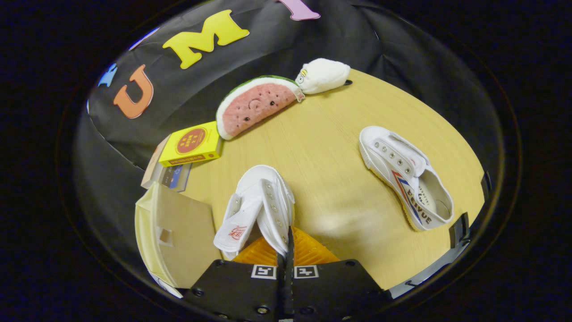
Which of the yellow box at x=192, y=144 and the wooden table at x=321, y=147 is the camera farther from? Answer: The yellow box is the farther one.
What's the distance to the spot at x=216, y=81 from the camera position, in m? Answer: Looks like 0.473 metres.
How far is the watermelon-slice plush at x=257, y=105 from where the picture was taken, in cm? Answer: That's 37.5 centimetres.
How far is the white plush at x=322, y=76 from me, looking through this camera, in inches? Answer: Approximately 13.7 inches.
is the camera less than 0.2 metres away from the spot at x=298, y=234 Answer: yes
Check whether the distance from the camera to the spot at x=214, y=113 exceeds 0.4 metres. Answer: yes
